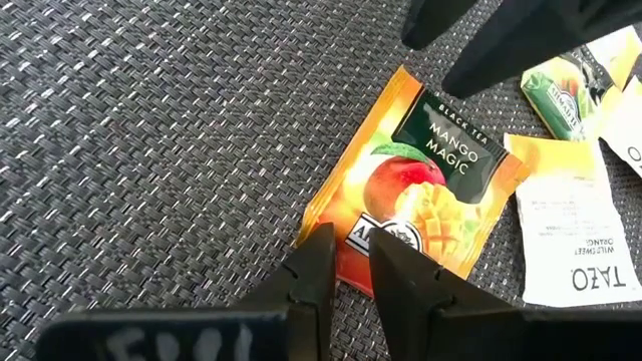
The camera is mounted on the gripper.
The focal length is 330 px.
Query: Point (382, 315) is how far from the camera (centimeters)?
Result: 8.9 cm
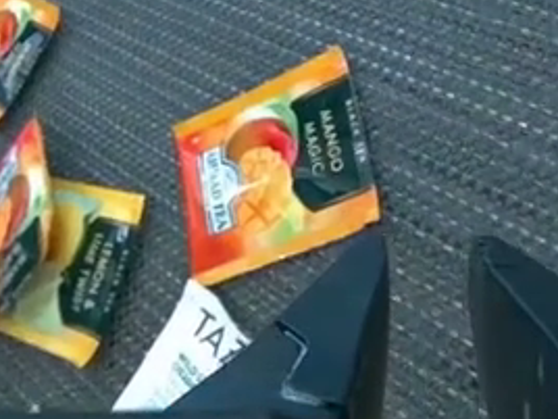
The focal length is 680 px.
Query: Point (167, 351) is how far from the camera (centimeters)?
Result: 24.7 cm
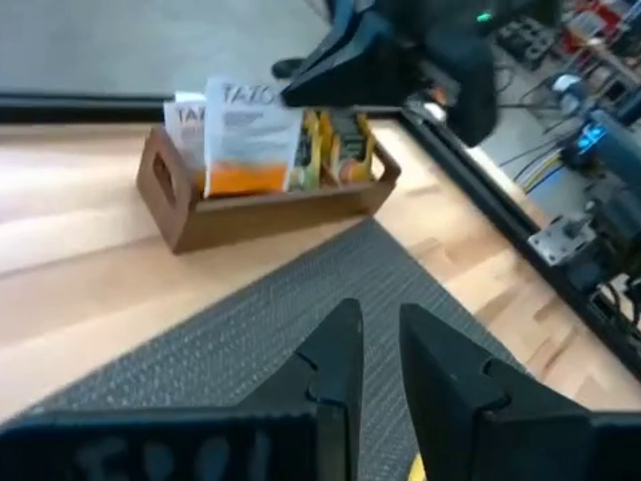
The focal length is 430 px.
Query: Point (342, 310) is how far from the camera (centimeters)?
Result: 10.0 cm
